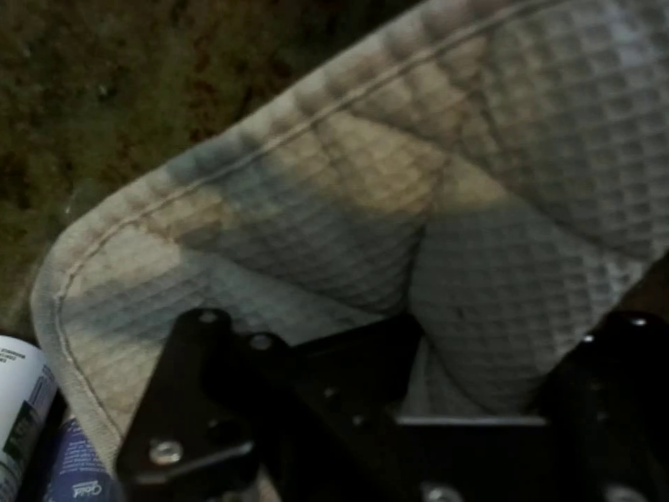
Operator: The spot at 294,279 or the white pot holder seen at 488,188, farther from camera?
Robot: The spot at 294,279.
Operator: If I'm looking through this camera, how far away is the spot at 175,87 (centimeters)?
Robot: 19.1cm.
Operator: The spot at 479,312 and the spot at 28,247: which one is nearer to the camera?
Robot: The spot at 479,312.
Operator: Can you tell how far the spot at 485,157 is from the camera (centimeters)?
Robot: 9.7cm.
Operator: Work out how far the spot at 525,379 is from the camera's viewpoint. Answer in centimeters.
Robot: 9.9cm.
